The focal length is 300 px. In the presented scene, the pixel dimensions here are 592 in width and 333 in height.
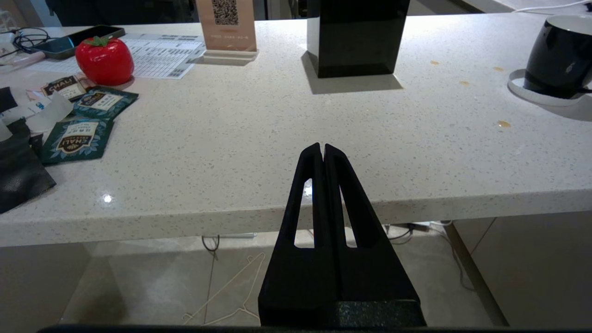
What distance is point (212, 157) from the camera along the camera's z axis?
13.68 inches

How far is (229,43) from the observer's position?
1.853 ft

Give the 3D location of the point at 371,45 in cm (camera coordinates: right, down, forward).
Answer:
(12.2, -19.5, 48.2)

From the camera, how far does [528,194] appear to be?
31.1 centimetres

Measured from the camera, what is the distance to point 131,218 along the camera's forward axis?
0.947 feet

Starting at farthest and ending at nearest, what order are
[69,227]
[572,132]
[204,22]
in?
[204,22]
[572,132]
[69,227]

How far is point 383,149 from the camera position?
363mm

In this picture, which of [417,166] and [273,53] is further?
[273,53]

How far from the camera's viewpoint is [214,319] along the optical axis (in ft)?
3.470

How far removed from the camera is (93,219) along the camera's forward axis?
0.943 feet

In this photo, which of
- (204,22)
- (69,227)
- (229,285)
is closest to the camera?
(69,227)

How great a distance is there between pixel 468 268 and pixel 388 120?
1.073 m

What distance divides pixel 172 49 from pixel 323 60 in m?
0.320

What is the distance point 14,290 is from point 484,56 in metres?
1.447

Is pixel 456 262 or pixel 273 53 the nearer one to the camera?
pixel 273 53

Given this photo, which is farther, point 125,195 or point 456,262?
point 456,262

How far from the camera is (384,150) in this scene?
1.180 feet

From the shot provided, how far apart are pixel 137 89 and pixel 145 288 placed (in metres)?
0.963

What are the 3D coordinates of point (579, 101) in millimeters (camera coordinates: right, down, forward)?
(422, -96, 441)

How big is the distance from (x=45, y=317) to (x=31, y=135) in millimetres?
1009

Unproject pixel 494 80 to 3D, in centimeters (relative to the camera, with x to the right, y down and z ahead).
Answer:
(33.1, -14.2, 49.5)

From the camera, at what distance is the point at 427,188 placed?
312mm

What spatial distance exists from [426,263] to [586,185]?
998 mm
